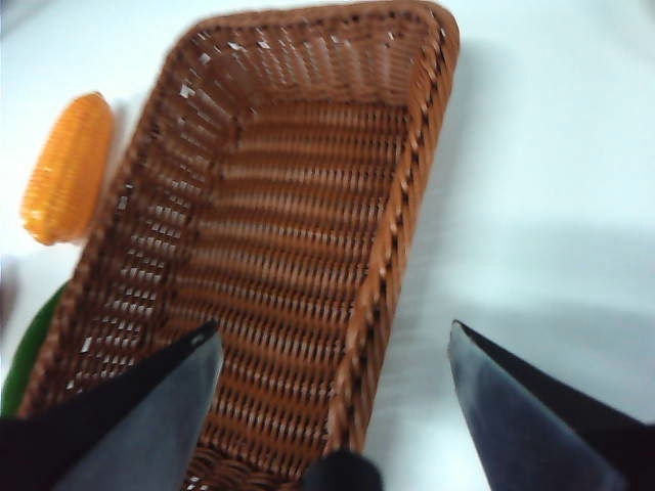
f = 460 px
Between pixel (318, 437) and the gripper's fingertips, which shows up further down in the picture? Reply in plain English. In the picture, pixel (318, 437) appears further down.
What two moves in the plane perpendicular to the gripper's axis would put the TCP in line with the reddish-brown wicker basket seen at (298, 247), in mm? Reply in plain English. Move 24 mm left and 32 mm down.
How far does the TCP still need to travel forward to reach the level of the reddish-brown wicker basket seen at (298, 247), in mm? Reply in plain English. Estimated 159 mm.
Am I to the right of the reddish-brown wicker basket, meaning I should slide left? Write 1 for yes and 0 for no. 1
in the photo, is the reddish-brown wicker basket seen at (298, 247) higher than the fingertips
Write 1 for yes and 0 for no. 1.
